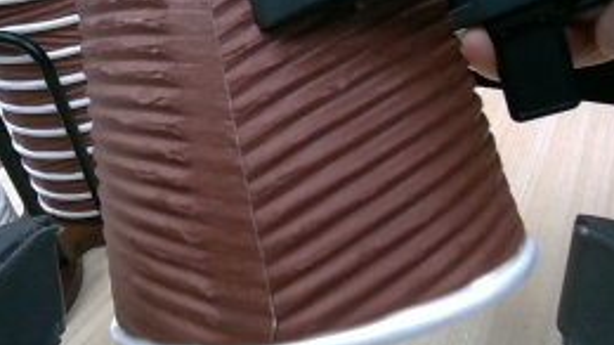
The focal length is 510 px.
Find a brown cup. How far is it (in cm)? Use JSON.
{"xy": [308, 204], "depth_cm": 6.5}
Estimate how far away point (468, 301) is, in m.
0.068
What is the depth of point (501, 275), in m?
0.072
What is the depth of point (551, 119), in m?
0.362
